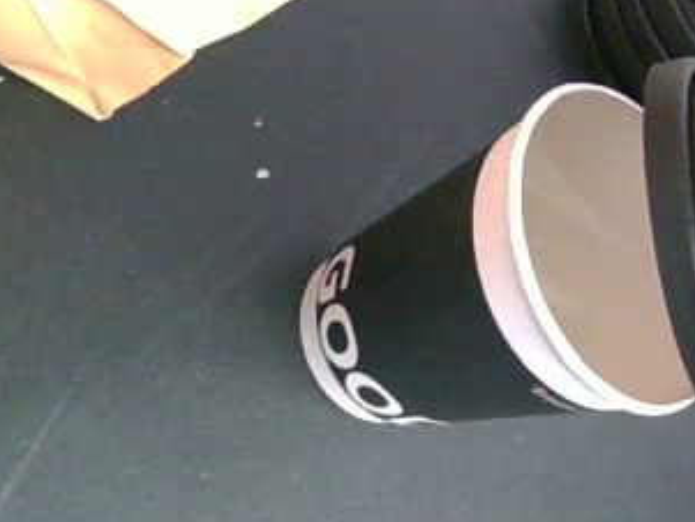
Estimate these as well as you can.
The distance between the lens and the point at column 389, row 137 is 0.341 metres.
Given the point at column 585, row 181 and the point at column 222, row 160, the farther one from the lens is the point at column 222, row 160.
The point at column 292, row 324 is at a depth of 0.292 metres.
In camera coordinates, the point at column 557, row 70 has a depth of 0.418 metres.
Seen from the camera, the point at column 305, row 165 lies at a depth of 0.314 metres.
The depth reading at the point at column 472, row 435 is 0.324 metres.
